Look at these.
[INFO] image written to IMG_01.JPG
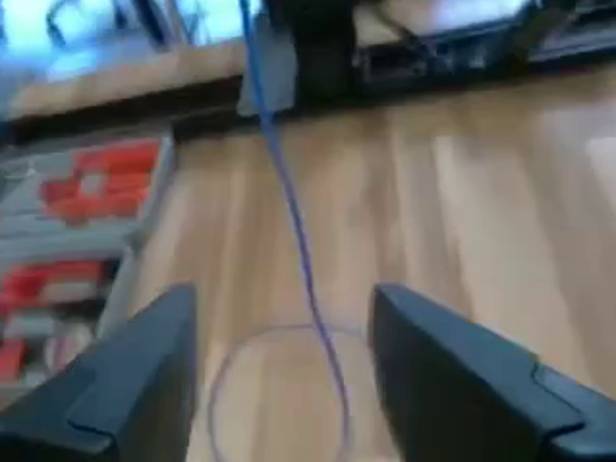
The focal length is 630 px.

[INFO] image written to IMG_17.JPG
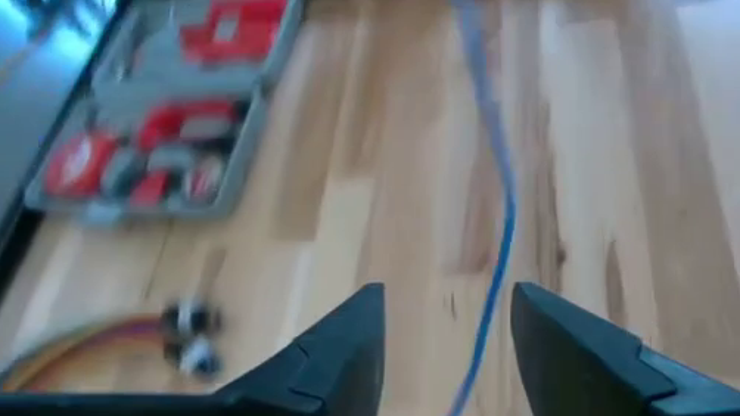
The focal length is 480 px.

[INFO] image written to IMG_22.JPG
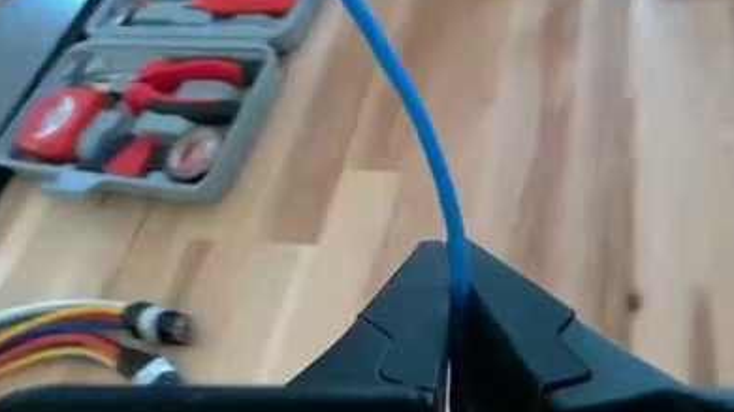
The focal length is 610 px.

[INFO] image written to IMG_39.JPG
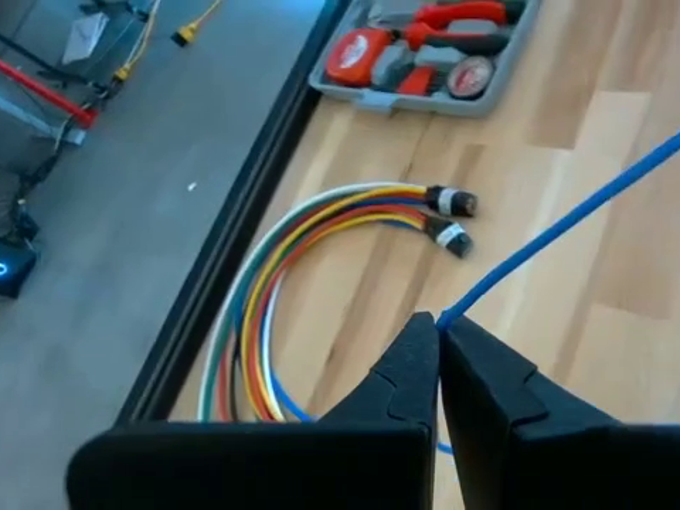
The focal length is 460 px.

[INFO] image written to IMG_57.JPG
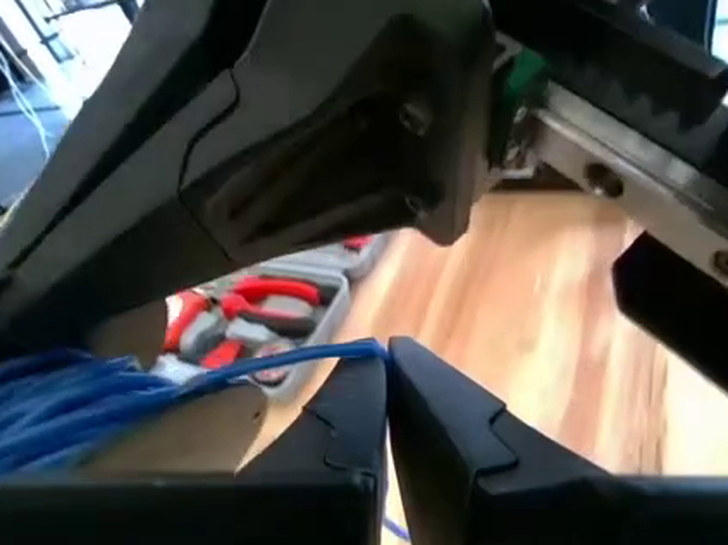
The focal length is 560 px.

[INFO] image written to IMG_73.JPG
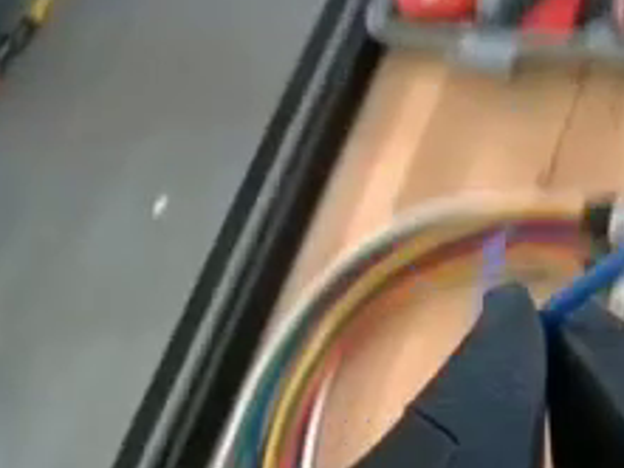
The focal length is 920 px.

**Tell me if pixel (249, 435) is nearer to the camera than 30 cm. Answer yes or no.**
No

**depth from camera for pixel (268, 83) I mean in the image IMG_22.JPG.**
Approx. 41.1 cm

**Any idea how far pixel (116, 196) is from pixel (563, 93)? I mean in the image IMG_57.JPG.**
Approx. 7.3 cm

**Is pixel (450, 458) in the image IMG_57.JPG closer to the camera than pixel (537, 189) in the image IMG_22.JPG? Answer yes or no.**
Yes

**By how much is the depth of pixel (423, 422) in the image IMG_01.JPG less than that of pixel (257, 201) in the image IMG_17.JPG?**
29.4 cm

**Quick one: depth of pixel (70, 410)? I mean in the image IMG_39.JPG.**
Approx. 184.9 cm

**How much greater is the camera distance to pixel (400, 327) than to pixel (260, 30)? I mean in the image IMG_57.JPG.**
Approx. 35.9 cm

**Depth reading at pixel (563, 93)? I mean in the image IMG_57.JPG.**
Approx. 8.9 cm

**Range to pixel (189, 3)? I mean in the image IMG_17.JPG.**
Approx. 51.5 cm

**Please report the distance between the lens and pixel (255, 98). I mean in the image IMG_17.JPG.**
Approx. 40.7 cm

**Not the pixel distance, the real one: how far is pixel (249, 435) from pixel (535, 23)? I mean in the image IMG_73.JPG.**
Approx. 24.9 cm

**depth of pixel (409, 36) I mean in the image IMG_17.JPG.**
Approx. 42.3 cm

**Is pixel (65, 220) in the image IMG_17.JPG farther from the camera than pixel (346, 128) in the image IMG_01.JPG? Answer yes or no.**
No

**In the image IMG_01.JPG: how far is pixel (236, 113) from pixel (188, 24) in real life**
Approx. 208.8 cm

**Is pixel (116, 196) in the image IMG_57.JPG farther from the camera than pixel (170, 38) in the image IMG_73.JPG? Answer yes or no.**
No

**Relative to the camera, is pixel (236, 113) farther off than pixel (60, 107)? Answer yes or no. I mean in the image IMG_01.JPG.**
No

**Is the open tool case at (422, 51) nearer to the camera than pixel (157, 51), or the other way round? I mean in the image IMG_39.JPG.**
The open tool case at (422, 51)

